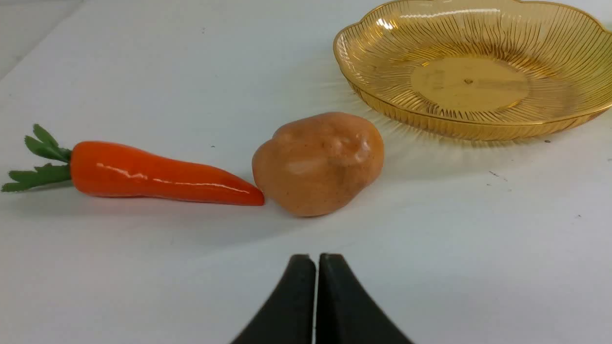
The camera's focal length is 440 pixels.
Please tell me the depth of the spot at (x=223, y=90) as seen from the camera. No need to be exact.
0.44 m or so.

I want to know how far the spot at (x=174, y=60) is from the spot at (x=113, y=183). No need to be exact.
Roughly 0.24 m.

Work out which of the spot at (x=255, y=60) and the spot at (x=167, y=286) is closer to the camera.
The spot at (x=167, y=286) is the nearer one.

Say how far the spot at (x=185, y=73) is from the spot at (x=255, y=60). No need to be exact.
approx 0.08 m

Relative to the camera, is the spot at (x=113, y=183) nearer than the spot at (x=174, y=60)? Return a boolean.
true

Camera-to-spot at (x=523, y=224) range? No need to be exact.
It's about 0.28 m away.

What's the depth of the spot at (x=185, y=73) in this frame? No need to be exact.
Depth: 0.48 m.

